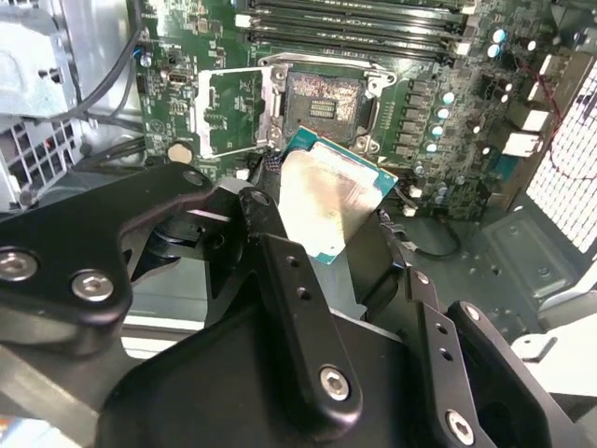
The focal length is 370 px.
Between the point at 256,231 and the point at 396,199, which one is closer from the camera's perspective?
the point at 256,231

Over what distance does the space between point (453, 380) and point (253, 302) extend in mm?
45

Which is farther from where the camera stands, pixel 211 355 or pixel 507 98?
pixel 507 98

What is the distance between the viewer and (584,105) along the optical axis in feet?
0.782

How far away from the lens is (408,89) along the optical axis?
27.8 centimetres

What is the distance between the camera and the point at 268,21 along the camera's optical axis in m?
0.252

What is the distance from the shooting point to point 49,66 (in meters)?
0.197

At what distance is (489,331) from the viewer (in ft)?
0.337

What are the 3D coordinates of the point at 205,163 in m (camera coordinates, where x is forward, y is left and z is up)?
(0.320, 0.078, 0.050)

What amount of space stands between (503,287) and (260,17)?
251 mm

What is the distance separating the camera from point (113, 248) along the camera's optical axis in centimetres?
7.1

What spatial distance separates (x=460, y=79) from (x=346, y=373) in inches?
10.71

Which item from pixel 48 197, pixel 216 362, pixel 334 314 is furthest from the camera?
pixel 48 197

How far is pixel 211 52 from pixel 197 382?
0.259 metres

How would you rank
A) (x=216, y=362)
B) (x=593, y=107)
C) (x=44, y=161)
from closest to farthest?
(x=216, y=362), (x=593, y=107), (x=44, y=161)

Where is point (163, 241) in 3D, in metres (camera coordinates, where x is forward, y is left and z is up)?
(0.104, 0.037, -0.005)

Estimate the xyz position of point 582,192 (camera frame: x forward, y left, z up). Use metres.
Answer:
(0.233, -0.182, 0.019)

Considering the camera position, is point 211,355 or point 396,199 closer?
point 211,355

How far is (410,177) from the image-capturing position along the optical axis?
316 millimetres

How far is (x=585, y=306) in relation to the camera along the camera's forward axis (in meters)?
0.212

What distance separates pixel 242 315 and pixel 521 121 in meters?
0.276

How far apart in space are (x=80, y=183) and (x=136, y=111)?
8.3 cm

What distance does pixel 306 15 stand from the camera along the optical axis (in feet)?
0.818
